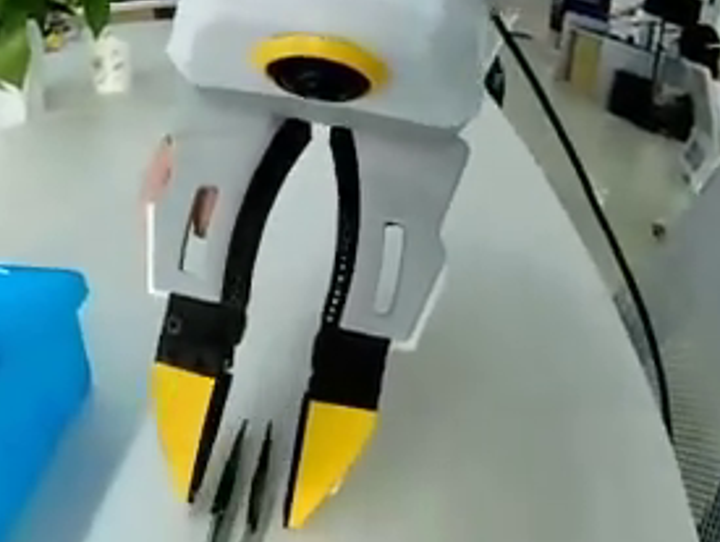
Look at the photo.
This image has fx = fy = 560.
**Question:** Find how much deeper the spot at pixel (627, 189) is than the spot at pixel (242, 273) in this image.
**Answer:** 282.2 cm.

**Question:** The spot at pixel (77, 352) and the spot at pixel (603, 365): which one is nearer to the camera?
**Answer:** The spot at pixel (77, 352).

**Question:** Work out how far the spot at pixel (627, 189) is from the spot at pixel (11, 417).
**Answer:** 335.6 cm.

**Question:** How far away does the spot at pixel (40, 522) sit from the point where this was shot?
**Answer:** 15.1 cm.

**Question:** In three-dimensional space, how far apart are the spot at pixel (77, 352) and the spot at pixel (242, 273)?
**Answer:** 8.3 cm.

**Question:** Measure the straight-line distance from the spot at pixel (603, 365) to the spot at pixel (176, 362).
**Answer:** 21.3 cm.

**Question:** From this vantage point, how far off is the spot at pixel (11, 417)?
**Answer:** 14.8 cm.

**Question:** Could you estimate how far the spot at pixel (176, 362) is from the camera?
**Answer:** 15.9 cm.

